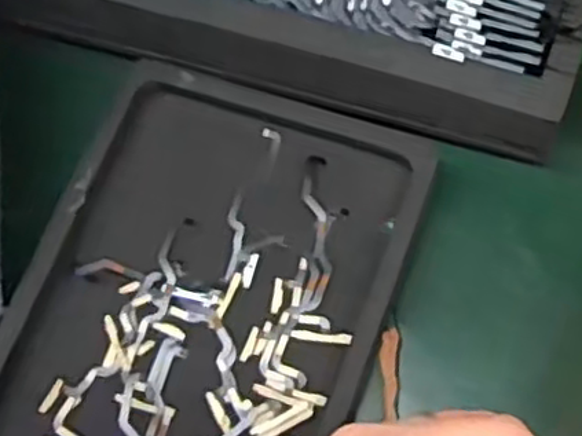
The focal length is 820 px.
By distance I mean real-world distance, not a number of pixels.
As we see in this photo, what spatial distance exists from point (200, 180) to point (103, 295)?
68mm

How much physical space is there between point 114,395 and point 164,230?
3.05 inches

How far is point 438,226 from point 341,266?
51 millimetres

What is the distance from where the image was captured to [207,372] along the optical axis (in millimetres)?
368

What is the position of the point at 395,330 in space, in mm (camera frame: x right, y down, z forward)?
(48, 52, 372)

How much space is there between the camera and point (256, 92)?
41.2 cm

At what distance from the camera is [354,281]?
368 mm

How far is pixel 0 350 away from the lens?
1.269ft

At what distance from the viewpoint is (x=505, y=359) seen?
0.36 m

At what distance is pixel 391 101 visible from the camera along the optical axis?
37.6cm

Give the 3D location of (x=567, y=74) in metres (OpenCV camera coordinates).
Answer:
(0.120, -0.063, 0.350)

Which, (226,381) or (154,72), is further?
(154,72)

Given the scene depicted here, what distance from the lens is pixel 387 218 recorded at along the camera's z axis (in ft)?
1.21

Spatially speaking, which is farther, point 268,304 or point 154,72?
point 154,72

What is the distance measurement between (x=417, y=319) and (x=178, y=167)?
13.5 centimetres

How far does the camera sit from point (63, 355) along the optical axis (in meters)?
0.38

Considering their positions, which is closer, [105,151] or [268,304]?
[268,304]

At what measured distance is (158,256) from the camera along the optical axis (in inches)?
15.31

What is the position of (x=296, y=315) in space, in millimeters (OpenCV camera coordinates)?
(3, 44, 368)

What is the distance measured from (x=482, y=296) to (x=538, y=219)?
4.7 centimetres

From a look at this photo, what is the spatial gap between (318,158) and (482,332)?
0.11 metres
